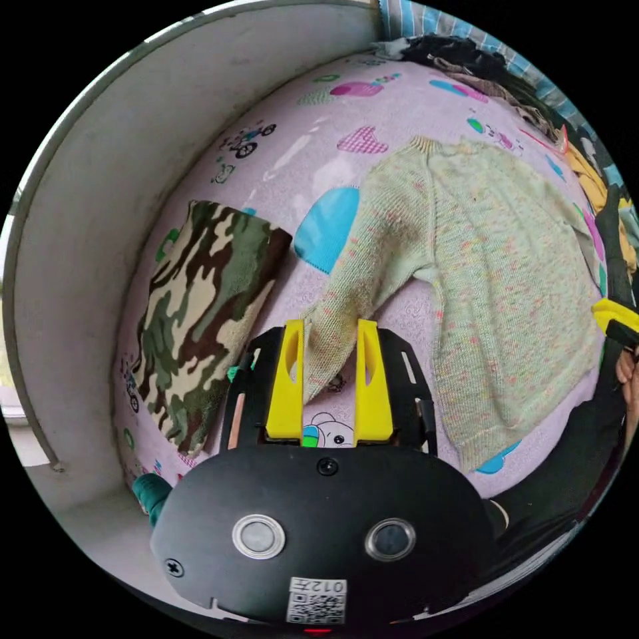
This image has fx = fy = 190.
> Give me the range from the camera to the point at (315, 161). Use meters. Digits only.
0.247
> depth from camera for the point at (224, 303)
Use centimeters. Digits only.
23.2
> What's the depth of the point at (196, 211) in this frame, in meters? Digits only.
0.266
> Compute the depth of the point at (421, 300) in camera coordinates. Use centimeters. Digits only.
20.7
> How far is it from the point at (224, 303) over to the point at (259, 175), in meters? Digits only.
0.252
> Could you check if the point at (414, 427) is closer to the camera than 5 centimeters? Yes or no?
No.
